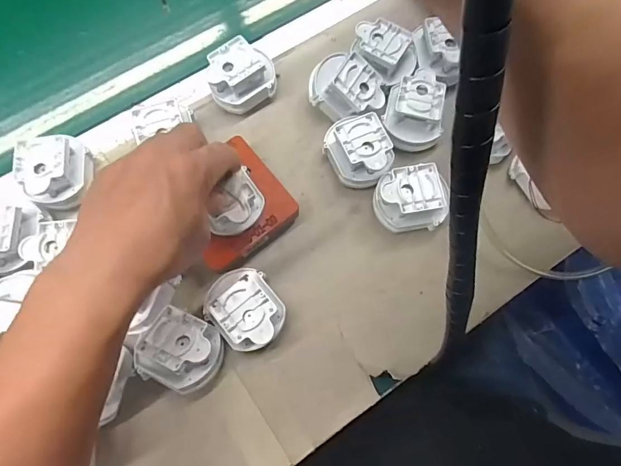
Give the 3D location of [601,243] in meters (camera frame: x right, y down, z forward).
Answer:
(0.173, 0.006, 0.238)

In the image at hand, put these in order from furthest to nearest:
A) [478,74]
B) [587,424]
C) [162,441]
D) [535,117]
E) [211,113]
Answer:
1. [587,424]
2. [211,113]
3. [162,441]
4. [535,117]
5. [478,74]

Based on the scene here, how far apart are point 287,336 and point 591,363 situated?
28.13 inches

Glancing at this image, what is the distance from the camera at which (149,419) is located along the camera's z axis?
1.132ft

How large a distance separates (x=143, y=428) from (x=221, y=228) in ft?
0.603

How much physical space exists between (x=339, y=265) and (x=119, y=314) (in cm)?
21.8

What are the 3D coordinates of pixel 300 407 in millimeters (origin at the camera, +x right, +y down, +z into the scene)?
(-9, 155, 357)

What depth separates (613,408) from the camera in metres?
0.771

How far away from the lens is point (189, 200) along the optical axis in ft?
0.822

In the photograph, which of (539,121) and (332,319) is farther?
(332,319)

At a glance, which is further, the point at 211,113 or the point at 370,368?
the point at 211,113

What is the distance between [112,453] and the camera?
33.3cm

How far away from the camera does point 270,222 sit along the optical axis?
37.5cm

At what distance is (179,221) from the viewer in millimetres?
246

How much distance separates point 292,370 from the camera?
366 mm

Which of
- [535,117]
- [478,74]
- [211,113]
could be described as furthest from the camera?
[211,113]

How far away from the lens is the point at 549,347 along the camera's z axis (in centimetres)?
82.6

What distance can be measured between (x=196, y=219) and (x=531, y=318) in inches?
31.99

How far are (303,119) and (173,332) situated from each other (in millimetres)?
254

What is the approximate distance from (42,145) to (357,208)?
30.1 centimetres

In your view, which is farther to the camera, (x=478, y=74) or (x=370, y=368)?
(x=370, y=368)

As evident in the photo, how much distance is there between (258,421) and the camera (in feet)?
1.156

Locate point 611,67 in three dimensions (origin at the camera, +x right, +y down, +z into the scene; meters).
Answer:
(0.110, -0.061, 0.147)
